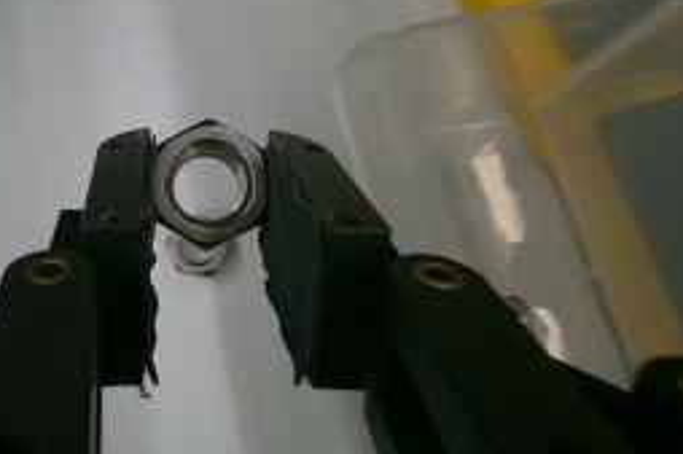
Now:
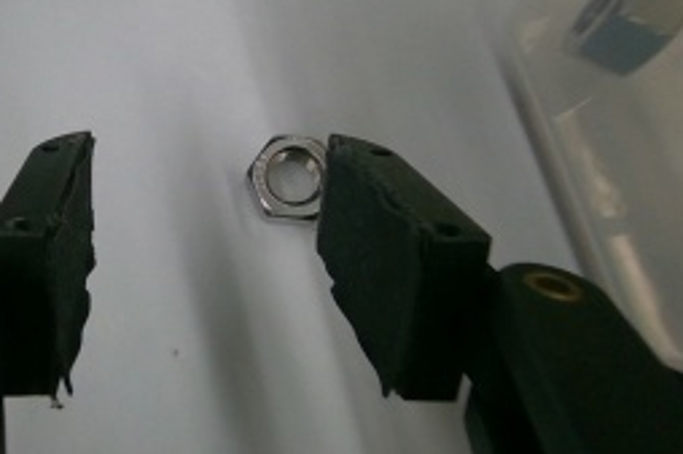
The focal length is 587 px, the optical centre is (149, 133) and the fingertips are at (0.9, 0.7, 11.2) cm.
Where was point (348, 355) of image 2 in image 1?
[260, 355]
